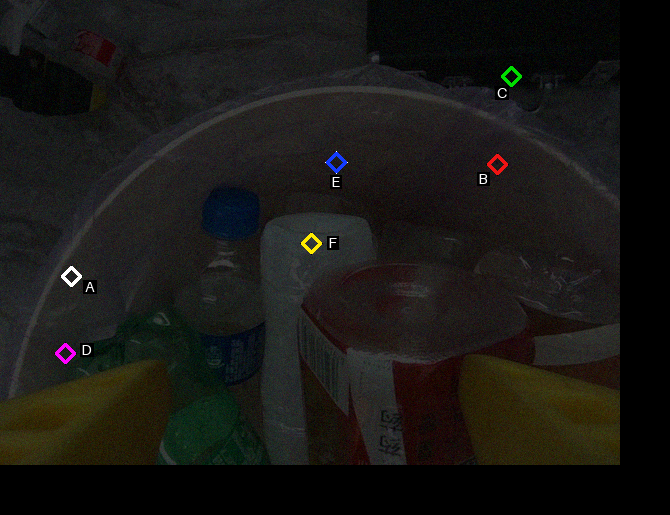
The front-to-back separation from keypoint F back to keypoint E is 1.8 in.
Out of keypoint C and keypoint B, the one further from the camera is keypoint C.
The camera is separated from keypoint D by 6.8 in.
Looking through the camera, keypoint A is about 6.4 in away.
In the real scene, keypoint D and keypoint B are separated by 8.4 in, point to point.
